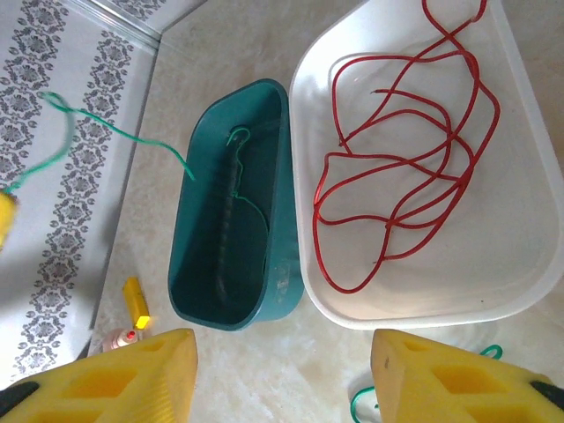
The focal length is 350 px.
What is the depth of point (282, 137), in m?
0.300
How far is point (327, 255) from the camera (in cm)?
28.1
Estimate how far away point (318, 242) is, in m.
0.253
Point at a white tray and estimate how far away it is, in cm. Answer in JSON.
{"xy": [520, 221], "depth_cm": 21.9}
